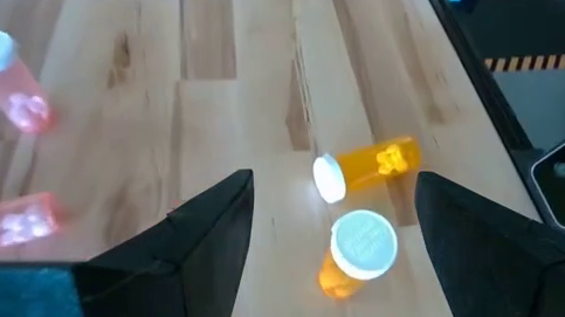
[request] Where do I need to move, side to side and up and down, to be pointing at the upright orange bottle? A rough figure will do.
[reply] Right by 1 cm / down by 4 cm
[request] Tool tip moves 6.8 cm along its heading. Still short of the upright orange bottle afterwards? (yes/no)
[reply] No
